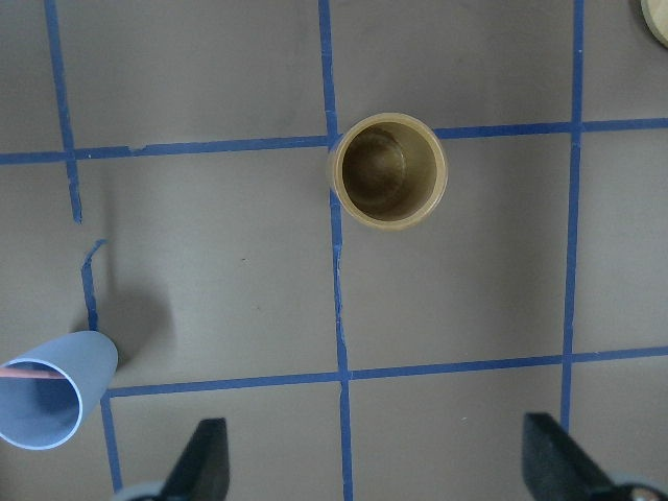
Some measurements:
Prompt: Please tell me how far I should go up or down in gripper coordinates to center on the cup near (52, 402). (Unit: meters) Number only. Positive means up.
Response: -0.110

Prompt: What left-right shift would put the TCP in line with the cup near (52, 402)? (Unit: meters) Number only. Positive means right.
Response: -0.270

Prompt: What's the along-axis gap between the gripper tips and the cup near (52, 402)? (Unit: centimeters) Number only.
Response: 26.7

